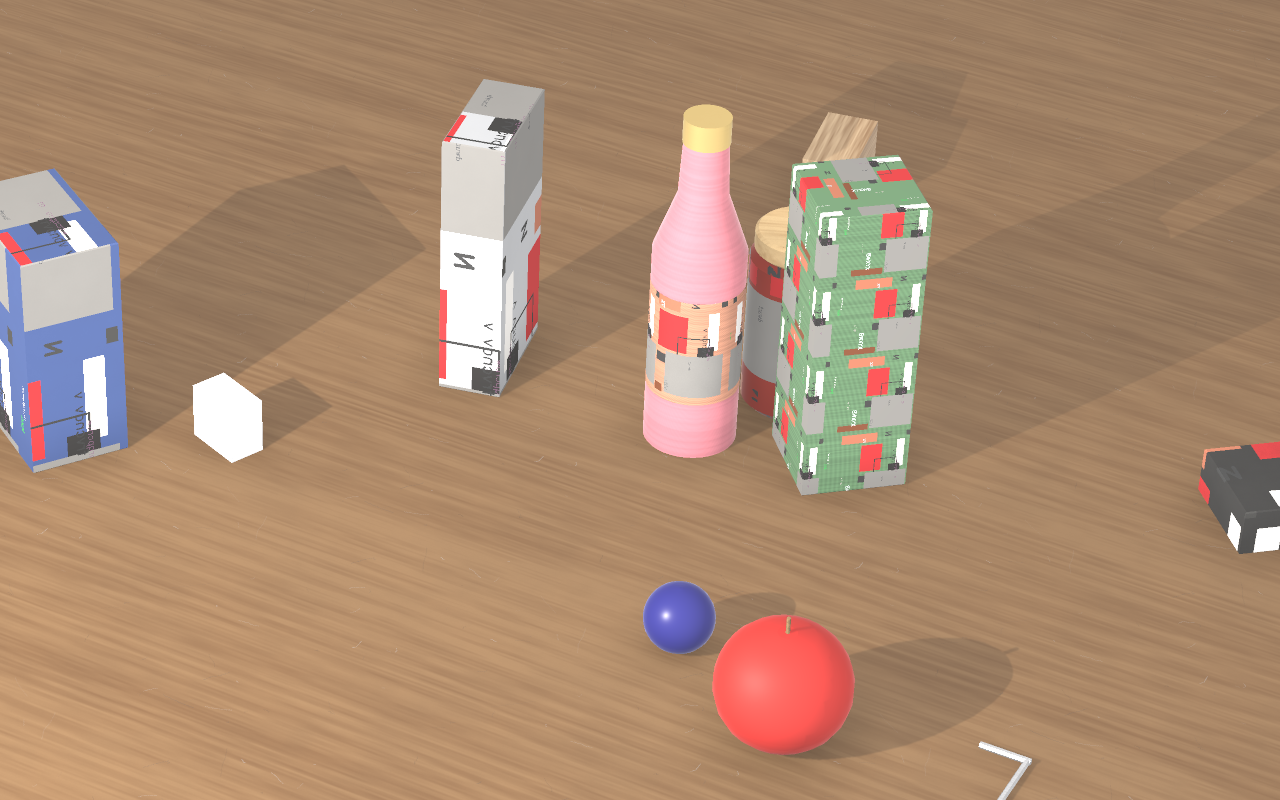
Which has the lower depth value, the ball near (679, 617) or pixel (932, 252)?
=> the ball near (679, 617)
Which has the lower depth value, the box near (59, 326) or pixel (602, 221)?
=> the box near (59, 326)
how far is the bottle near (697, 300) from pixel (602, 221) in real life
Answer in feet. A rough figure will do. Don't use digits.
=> one foot
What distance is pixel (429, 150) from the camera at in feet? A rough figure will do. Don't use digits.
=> eight feet
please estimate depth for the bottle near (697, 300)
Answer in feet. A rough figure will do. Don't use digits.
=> seven feet
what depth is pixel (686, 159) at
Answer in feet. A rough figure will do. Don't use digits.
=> seven feet
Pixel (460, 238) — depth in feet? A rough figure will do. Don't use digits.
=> seven feet
